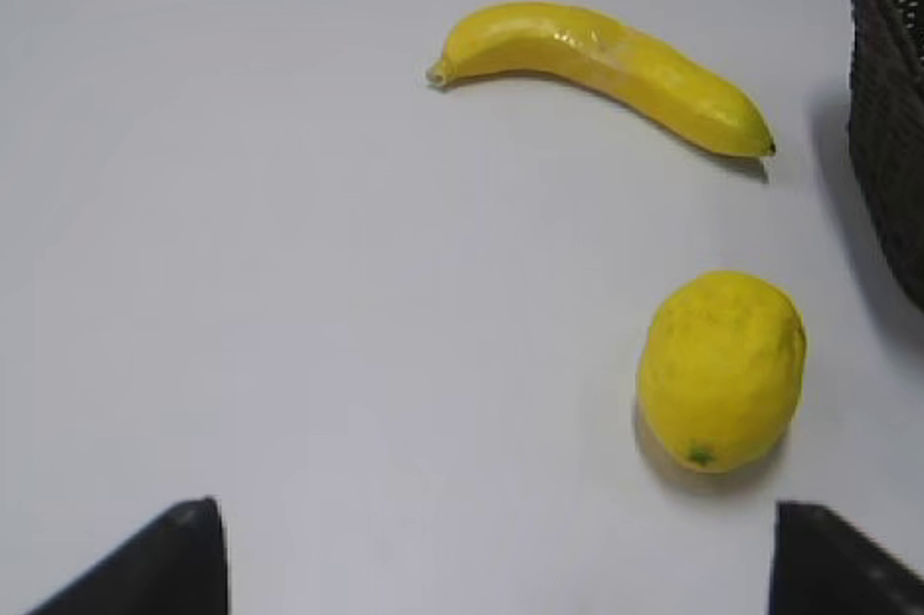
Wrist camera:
Q1. Which way should I jog the tool to line it up with the lemon seen at (723, 366), left or right?
A1. It's right for the lemon seen at (723, 366).

Q2. How far is it, along the gripper's heading, from the fingertips to the lemon seen at (723, 366)?
A2. Something like 23.2 cm.

